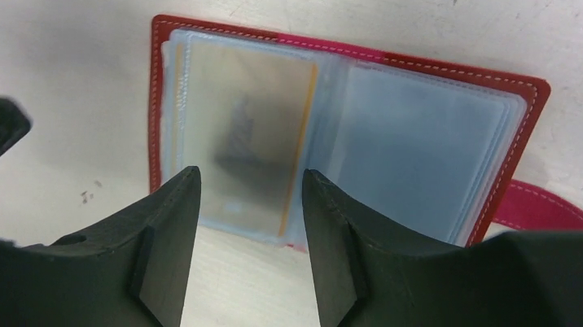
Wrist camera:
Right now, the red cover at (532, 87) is 113 mm from the gripper tips.
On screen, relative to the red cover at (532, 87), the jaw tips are lower.
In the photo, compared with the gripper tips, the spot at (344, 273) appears lower.
